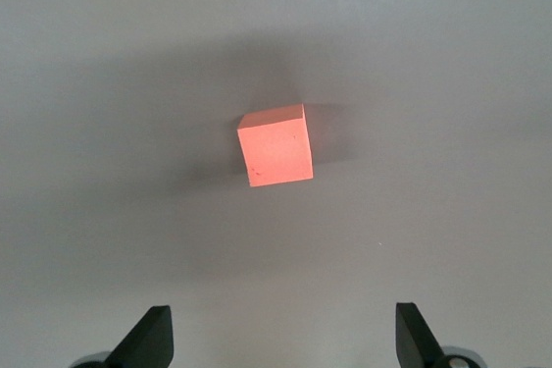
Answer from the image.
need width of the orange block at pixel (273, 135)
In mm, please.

63mm

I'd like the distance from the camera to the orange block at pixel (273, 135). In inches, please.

13.8in

